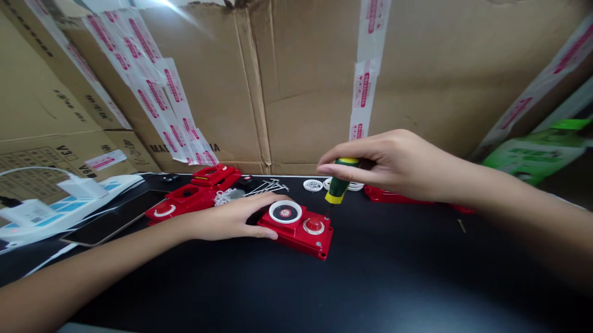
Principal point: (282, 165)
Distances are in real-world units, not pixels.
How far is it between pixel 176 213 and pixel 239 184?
151 mm

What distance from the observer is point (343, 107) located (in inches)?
13.54

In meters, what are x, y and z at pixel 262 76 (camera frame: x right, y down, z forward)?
(-0.044, -0.261, 0.320)

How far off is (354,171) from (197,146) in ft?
1.492

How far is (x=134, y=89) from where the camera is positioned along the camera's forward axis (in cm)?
34.8

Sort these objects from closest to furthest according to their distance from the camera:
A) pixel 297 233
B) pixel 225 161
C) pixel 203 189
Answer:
pixel 297 233
pixel 203 189
pixel 225 161

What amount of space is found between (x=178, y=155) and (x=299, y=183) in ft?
1.311

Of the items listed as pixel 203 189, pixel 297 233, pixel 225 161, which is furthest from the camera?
pixel 225 161

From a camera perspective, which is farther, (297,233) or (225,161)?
(225,161)

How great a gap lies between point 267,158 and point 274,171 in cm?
6.5

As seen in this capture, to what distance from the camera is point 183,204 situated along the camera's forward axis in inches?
11.30

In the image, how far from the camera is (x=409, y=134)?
13.4 centimetres

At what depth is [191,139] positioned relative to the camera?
42.9 centimetres

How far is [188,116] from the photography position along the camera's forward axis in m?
0.384

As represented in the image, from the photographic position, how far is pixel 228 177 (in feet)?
1.411

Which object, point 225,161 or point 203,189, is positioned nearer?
point 203,189

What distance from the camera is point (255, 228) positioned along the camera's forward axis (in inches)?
8.70

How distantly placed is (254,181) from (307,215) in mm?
208

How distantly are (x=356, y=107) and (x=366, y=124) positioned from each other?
0.061m

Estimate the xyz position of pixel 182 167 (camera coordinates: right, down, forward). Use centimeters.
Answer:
(-34.1, 0.5, 49.3)

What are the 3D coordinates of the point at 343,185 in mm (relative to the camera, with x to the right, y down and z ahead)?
(77, 33, 181)

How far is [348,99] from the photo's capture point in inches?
13.05
